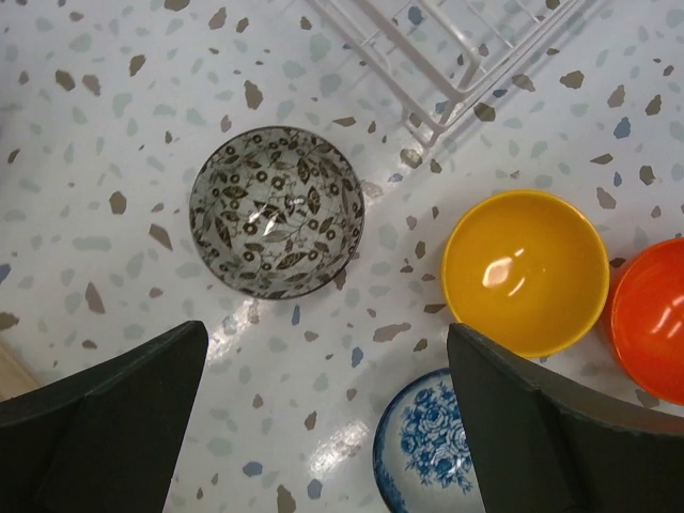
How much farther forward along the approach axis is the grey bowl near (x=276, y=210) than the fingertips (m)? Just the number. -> 0.166
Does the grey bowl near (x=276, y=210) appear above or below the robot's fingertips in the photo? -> above
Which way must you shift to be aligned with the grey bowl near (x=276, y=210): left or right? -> left
